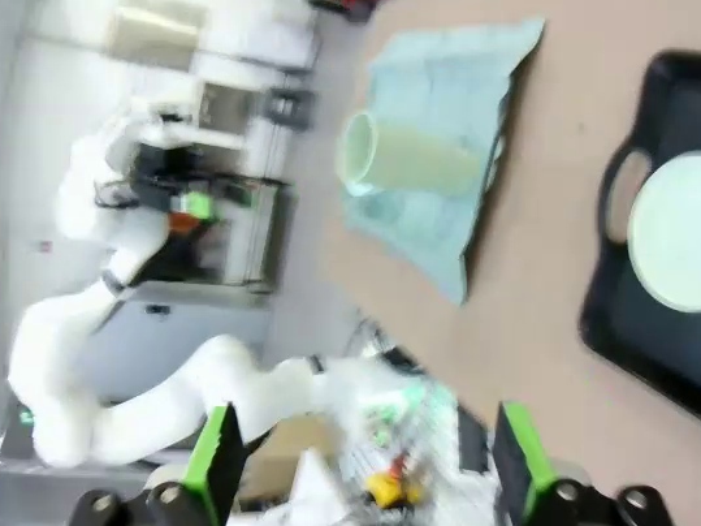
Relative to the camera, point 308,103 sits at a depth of 3.78 m.
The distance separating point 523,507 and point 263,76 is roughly 4.24 m.
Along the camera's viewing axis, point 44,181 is 3.60 m out.
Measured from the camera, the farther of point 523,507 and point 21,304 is point 21,304.
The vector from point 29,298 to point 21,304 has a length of 0.11 m.
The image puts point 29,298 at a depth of 3.84 m.
